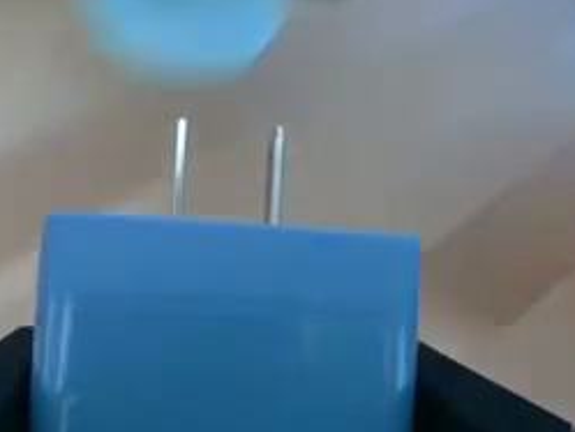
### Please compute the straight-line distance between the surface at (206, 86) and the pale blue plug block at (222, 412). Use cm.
They're about 29.4 centimetres apart.

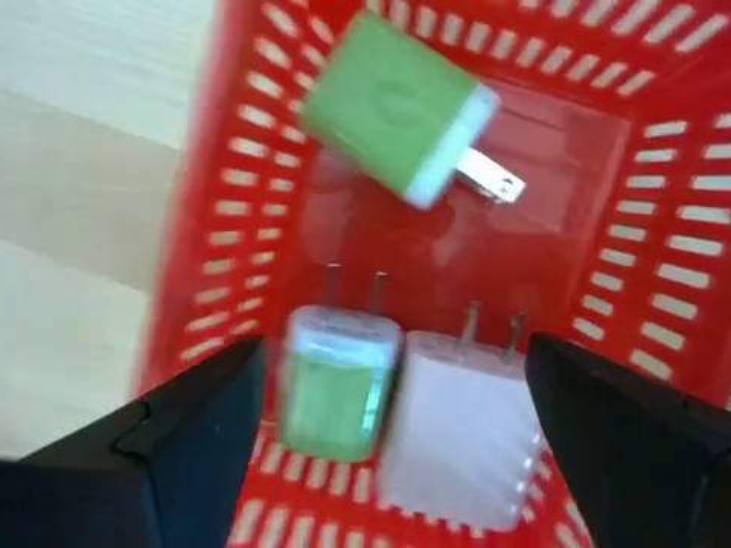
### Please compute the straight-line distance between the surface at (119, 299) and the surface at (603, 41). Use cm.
They're about 15.6 centimetres apart.

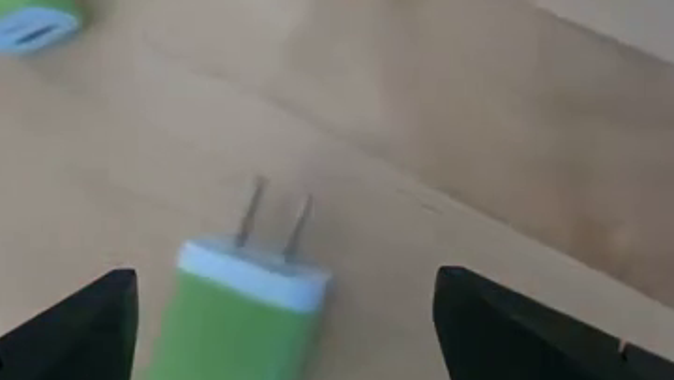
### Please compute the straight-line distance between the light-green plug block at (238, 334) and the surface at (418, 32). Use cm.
They're about 8.4 centimetres apart.

